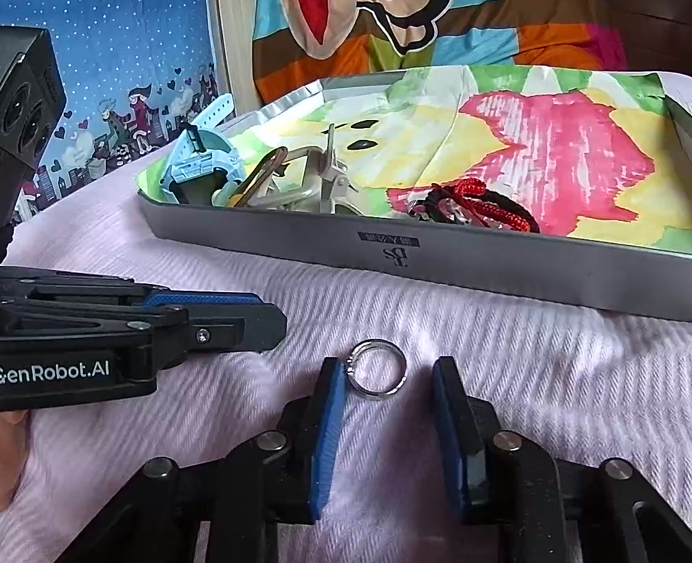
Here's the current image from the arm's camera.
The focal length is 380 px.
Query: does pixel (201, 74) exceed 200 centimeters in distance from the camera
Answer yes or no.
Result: No
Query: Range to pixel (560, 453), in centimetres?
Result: 7.5
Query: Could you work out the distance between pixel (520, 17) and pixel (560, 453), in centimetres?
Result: 130.8
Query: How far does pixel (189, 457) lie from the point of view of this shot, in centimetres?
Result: 10.3
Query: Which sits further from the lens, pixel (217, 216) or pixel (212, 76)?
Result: pixel (212, 76)
